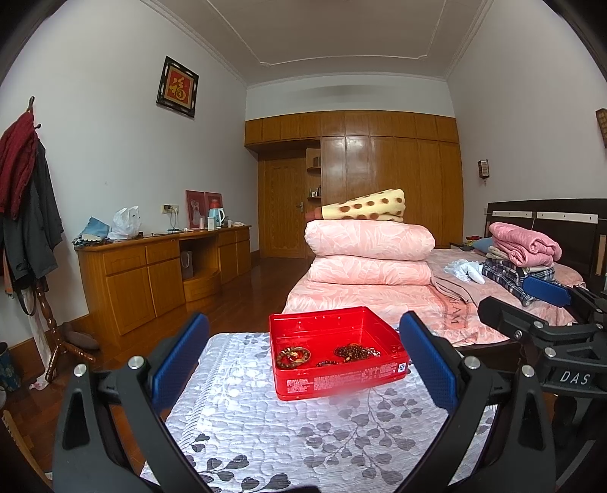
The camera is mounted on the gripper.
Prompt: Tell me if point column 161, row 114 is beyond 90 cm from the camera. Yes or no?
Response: yes

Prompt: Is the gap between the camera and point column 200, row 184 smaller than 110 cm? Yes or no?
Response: no

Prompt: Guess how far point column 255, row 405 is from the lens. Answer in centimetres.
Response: about 31.5 cm

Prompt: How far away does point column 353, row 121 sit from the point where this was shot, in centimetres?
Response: about 330.9 cm

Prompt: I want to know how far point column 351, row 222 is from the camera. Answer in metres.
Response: about 1.132 m

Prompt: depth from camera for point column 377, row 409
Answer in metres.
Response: about 0.298 m

